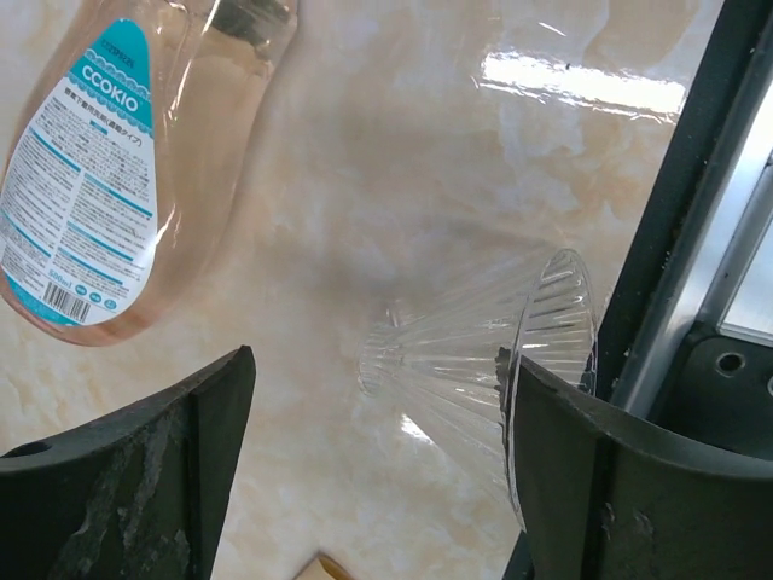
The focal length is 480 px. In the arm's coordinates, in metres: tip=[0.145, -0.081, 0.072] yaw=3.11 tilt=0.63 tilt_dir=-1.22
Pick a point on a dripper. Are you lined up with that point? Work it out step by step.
Dripper: at (483, 363)
Spot straight below the gripper: (415, 298)
Offset right in the picture ≈ 0.031 m
Offset up in the picture ≈ -0.028 m
Picture right, in the arm's axes = (cos(yaw), sin(yaw)) = (cos(3.11), sin(3.11)) = (-1.000, 0.032)
Picture up, in the arm's axes = (-sin(yaw), cos(yaw)) = (-0.032, -1.000)
Move = offset right × picture right + offset up × picture up = 0.031 × (-1.000, 0.032) + (-0.028) × (-0.032, -1.000) = (-0.030, 0.029) m
New position = tip + move = (0.145, -0.081) + (-0.030, 0.029) = (0.115, -0.052) m
Length of the move = √((-0.030)² + 0.029²) = 0.042 m
Lined up (within 0.02 m)? 0.042 ≥ 0.02, so no
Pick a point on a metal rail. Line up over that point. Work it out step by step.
Metal rail: at (713, 242)
Spot straight below the gripper: (415, 298)
Offset right in the picture ≈ 0.112 m
Offset up in the picture ≈ 0.031 m
Picture right, in the arm's axes = (cos(yaw), sin(yaw)) = (cos(3.11), sin(3.11)) = (-1.000, 0.032)
Picture up, in the arm's axes = (-sin(yaw), cos(yaw)) = (-0.032, -1.000)
Move = offset right × picture right + offset up × picture up = 0.112 × (-1.000, 0.032) + 0.031 × (-0.032, -1.000) = (-0.113, -0.027) m
New position = tip + move = (0.145, -0.081) + (-0.113, -0.027) = (0.032, -0.108) m
Length of the move = √((-0.113)² + (-0.027)²) = 0.116 m
Lined up already (within 0.02 m)? 0.116 ≥ 0.02, so no
